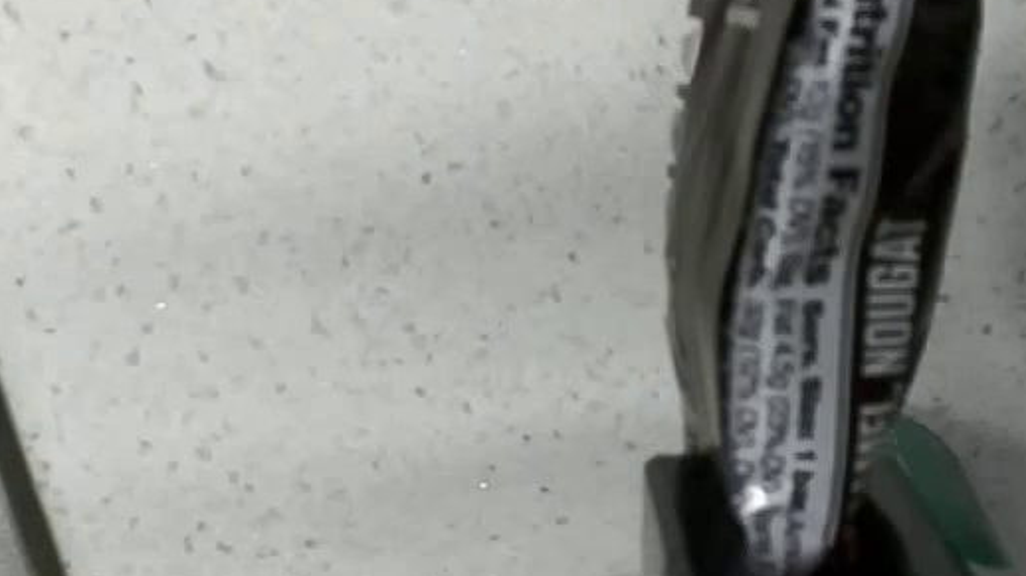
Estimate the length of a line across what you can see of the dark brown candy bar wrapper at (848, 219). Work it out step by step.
Actual size ≈ 2.8 cm
Edges: (670, 195), (947, 233)
Apparent size = √((947 - 670)² + (233 - 195)²) = 280 px
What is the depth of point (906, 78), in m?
0.129
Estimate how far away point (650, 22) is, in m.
0.264
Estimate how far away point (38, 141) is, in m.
0.275
